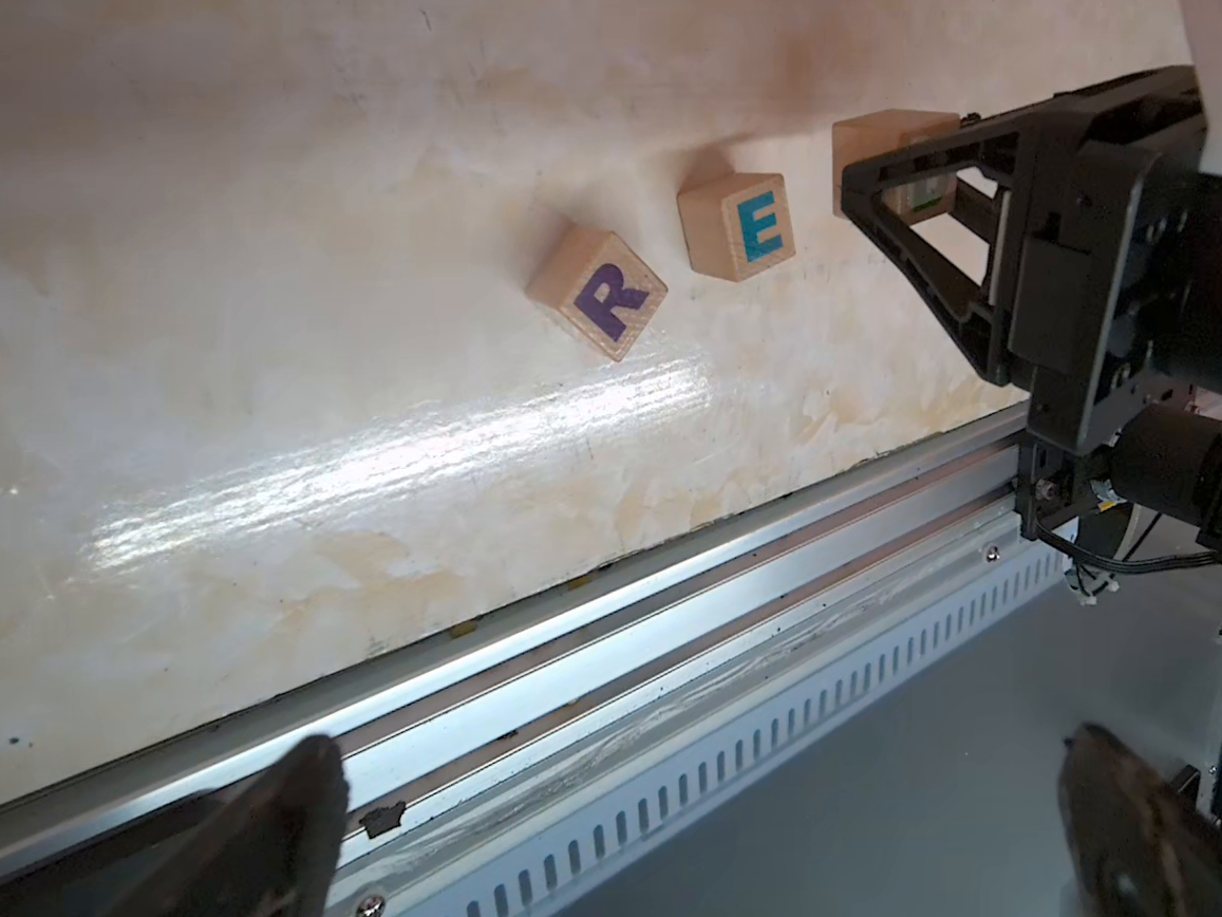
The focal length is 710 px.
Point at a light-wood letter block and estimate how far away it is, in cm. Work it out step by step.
Location: (595, 283)
Edges: (554, 253), (647, 322)
Size in the image = sqrt((647 - 554)**2 + (322 - 253)**2) = 116 px
Actual size ~ 3.7 cm
Depth = focal length * actual size / size in the image = 710 * 3.7 / 116 = 22.6 cm
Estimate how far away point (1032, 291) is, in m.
0.161
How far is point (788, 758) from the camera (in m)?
0.366
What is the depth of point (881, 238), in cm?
21.2
